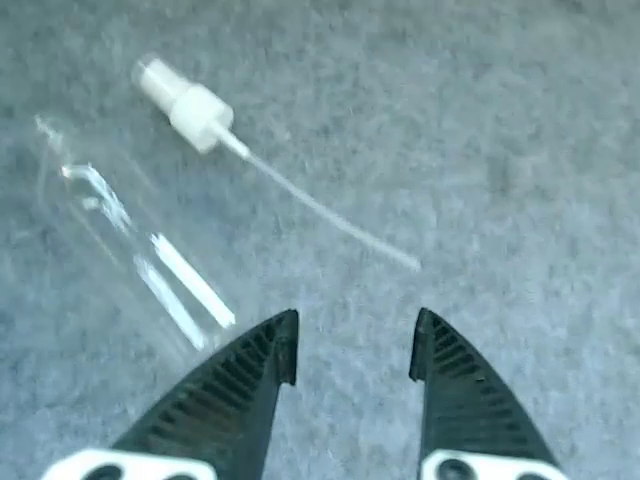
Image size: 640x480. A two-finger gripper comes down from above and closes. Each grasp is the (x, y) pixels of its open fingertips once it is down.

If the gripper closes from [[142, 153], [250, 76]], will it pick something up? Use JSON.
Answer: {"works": true}

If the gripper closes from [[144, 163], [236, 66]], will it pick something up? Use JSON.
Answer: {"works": true}

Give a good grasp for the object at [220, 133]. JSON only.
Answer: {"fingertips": [[161, 154], [225, 80]]}

